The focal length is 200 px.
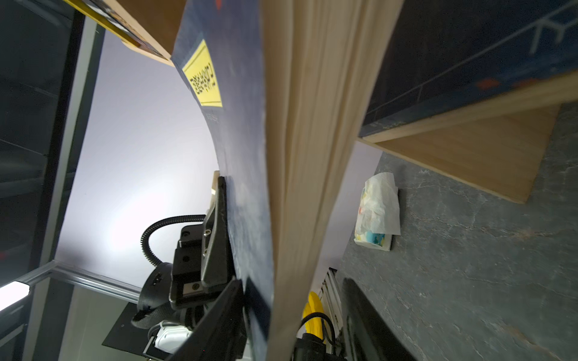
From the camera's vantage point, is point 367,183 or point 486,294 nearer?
point 486,294

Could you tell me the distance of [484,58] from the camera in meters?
0.08

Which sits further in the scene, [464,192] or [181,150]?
[181,150]

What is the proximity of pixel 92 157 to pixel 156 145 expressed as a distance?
22.0 centimetres

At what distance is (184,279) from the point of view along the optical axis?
0.603ft

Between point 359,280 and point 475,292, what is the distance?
0.983 feet

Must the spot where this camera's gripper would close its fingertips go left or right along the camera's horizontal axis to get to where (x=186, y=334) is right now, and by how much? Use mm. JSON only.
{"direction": "left", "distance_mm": 188}

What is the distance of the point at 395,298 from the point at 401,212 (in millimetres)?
165

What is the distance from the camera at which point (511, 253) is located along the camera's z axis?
23.9 centimetres

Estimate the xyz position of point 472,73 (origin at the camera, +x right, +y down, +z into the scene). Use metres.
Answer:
(0.071, -0.037, 0.080)

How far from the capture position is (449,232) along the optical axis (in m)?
0.33

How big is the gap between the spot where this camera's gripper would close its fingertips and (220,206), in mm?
97

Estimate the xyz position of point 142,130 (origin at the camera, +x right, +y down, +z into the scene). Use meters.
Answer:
(-0.491, -0.134, 0.667)

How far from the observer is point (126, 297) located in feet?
2.30

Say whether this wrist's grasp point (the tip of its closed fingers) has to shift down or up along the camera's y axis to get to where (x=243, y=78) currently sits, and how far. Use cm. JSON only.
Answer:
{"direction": "up", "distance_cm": 7.6}

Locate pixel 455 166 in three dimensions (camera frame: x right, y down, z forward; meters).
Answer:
(0.189, -0.008, 0.235)

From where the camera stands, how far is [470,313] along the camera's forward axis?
260mm

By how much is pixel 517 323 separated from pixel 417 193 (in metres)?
0.24

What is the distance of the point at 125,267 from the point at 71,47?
1819 millimetres

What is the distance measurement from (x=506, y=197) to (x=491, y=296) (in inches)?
4.48

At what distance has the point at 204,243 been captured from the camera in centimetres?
18.8

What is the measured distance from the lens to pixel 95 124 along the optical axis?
0.67 metres

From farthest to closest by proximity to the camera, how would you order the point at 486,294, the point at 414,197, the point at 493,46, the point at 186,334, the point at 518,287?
1. the point at 414,197
2. the point at 186,334
3. the point at 486,294
4. the point at 518,287
5. the point at 493,46

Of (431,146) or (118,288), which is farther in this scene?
(118,288)

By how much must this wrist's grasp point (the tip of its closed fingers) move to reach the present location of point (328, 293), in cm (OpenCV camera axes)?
(12.3, 32.6, 58.7)

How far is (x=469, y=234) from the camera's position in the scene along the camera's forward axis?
0.29 m

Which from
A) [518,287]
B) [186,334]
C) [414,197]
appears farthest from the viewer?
[414,197]
